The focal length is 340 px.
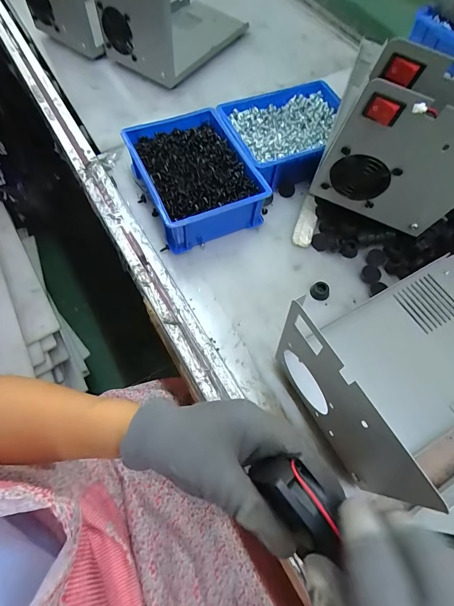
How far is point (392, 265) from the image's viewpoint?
454mm

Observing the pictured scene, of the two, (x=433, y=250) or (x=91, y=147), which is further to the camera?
(x=91, y=147)

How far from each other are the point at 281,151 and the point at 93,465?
1.588ft

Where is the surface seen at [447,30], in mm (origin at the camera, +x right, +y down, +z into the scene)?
(402, -496, 614)

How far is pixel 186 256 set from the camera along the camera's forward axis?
464 millimetres

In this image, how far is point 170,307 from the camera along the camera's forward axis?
42.3 cm

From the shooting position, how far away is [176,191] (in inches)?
17.40

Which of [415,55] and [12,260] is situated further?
[12,260]

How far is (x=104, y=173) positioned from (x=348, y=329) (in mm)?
425

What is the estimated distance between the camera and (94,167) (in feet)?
1.711

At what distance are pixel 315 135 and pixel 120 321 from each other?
3.843 ft

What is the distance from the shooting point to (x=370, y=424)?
12.72 inches

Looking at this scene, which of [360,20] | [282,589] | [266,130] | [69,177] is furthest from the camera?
[69,177]

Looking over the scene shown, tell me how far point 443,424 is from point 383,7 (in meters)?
1.166

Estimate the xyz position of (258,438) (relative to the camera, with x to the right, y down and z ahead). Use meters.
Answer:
(0.021, 0.089, 0.223)

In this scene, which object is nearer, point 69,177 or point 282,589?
point 282,589

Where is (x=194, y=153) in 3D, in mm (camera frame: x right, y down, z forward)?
(-45, -210, 476)

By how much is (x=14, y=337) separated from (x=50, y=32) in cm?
65.6

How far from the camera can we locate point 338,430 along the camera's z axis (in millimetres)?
326

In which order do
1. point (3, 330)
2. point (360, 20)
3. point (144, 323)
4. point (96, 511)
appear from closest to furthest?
1. point (96, 511)
2. point (360, 20)
3. point (3, 330)
4. point (144, 323)

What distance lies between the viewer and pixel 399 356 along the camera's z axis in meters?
0.379

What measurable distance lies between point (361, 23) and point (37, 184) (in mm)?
985

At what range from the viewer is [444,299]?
409 millimetres
